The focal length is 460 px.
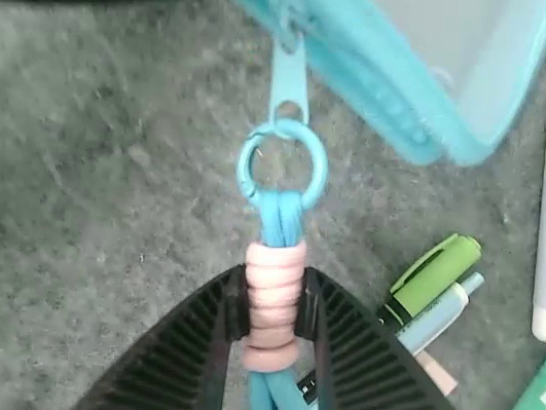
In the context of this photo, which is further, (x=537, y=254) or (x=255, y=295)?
(x=537, y=254)

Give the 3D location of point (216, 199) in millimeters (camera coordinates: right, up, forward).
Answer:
(-22, 2, 182)

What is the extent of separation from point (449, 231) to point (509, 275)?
3.4cm

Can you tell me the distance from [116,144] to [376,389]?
133mm

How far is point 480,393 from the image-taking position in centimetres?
19.8

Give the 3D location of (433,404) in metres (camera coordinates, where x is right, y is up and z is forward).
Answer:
(0.030, -0.037, 0.083)

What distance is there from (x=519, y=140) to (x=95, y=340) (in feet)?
0.62

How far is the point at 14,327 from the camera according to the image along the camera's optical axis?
0.18 metres

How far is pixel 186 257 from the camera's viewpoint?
0.605 feet

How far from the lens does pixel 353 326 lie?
0.351 ft

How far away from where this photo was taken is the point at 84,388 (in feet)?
0.62

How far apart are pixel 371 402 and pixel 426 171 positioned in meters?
0.12

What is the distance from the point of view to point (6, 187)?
0.587 ft

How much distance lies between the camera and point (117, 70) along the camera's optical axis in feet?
0.58

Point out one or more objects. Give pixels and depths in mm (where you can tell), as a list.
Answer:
- blue ring [282,163]
- green highlighter [431,273]: 180 mm

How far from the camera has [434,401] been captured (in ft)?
0.28

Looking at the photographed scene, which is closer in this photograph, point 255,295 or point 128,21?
point 255,295

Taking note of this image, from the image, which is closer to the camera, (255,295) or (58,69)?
(255,295)
